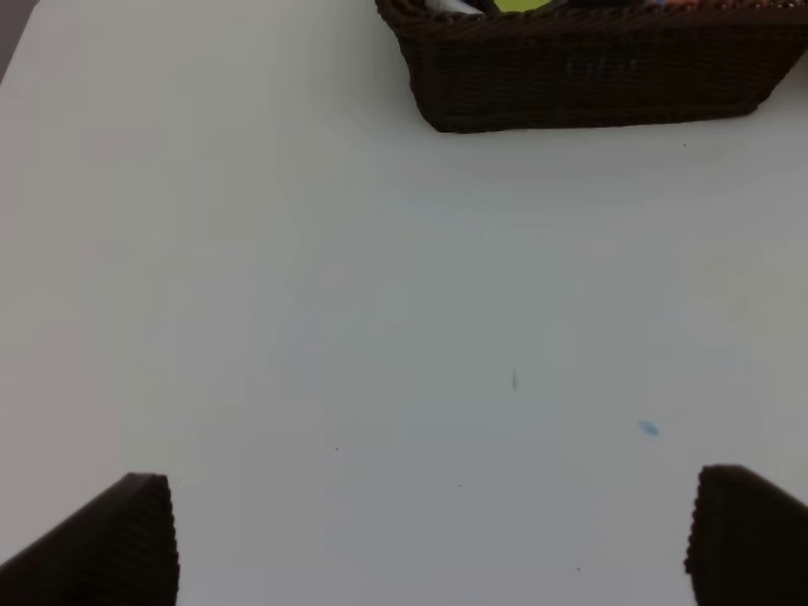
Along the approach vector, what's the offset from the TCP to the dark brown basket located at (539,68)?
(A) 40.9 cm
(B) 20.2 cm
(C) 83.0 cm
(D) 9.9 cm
A
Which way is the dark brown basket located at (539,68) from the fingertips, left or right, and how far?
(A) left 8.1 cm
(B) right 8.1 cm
B
